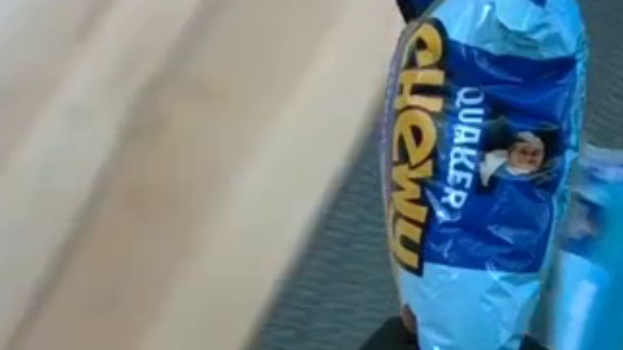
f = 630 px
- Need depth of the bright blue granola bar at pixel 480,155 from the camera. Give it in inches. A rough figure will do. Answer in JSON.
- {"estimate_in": 3}
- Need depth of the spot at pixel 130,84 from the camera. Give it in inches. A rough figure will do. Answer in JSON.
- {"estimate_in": 12}
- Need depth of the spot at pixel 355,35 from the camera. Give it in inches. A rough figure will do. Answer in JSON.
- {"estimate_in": 12}
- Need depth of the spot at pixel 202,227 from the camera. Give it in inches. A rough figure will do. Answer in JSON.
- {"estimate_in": 11}
